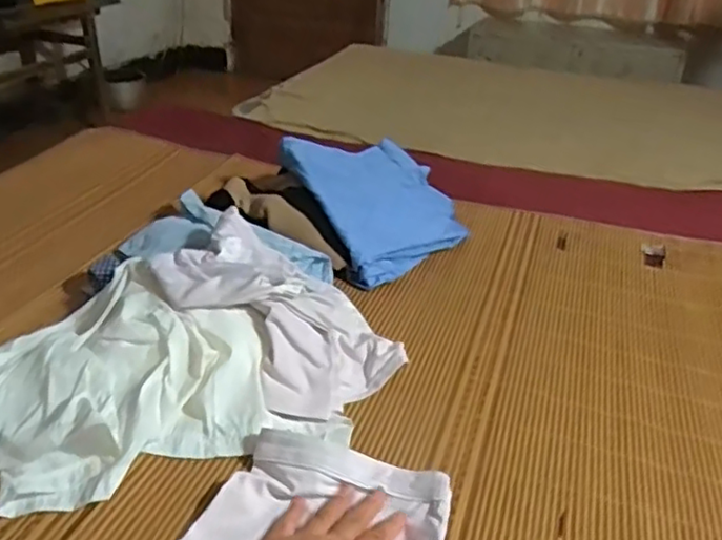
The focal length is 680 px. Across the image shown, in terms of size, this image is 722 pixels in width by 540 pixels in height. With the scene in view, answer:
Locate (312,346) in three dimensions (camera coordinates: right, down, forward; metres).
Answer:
(-0.051, 0.081, 0.719)

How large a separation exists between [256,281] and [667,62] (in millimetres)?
2255

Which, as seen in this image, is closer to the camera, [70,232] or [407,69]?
[70,232]

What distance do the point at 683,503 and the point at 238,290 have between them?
0.483m

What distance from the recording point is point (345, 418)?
2.266 ft

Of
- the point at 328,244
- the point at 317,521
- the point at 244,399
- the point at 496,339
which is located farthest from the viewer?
the point at 328,244

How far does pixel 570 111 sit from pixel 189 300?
4.439 feet

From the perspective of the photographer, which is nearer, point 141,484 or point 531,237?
point 141,484

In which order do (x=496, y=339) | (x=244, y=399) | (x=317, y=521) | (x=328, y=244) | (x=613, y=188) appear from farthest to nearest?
(x=613, y=188) → (x=328, y=244) → (x=496, y=339) → (x=244, y=399) → (x=317, y=521)

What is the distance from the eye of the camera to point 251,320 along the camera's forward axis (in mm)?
716

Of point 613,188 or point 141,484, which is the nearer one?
point 141,484

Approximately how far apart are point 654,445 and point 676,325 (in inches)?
10.21

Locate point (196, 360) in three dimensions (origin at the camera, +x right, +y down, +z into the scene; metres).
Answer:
(-0.164, 0.090, 0.675)

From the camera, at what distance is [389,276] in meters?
0.955

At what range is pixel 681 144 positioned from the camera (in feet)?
5.234

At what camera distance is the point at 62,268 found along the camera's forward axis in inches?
38.73

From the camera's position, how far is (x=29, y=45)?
2.336m

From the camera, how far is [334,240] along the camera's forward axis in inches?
37.42

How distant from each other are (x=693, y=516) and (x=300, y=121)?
1.209 m

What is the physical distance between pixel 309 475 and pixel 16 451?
0.856 feet

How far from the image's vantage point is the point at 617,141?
1.589 meters

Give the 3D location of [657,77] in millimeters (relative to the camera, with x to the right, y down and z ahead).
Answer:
(1084, -706, 2470)

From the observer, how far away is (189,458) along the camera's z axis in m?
0.626
